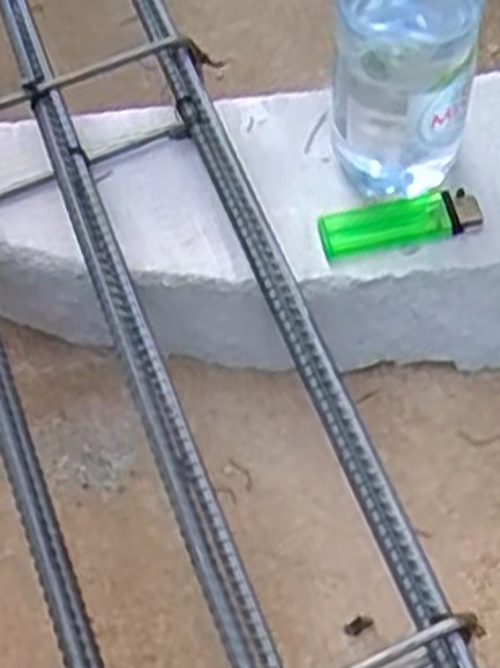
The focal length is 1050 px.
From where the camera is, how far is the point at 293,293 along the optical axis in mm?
443

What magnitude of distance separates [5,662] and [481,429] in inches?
10.51

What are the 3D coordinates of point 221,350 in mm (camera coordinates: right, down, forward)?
(-15, 8, 560)

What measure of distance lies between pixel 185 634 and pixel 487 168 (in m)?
0.283

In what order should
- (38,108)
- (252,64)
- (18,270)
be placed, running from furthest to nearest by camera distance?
(252,64) → (18,270) → (38,108)

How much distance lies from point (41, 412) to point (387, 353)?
191 millimetres

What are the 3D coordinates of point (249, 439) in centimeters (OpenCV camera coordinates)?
(0.0, 5.6, 56.2)

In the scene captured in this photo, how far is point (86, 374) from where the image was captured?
589 mm

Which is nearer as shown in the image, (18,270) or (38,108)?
(38,108)

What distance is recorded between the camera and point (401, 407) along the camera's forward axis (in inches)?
22.37

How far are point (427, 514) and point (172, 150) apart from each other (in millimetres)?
234

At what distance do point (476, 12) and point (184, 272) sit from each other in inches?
7.48

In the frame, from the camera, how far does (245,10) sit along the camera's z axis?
703mm

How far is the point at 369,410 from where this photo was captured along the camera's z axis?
0.571m

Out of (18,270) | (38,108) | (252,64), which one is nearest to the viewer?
(38,108)

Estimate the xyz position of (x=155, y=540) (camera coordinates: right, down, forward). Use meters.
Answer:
(-0.048, 0.105, 0.541)

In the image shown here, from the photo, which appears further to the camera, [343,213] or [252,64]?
[252,64]

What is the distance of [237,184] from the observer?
1.558ft

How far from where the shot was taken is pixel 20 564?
54.2 centimetres

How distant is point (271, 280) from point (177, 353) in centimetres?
14.5

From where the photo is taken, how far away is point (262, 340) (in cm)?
55.1

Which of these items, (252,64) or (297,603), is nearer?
(297,603)

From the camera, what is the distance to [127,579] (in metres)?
0.535
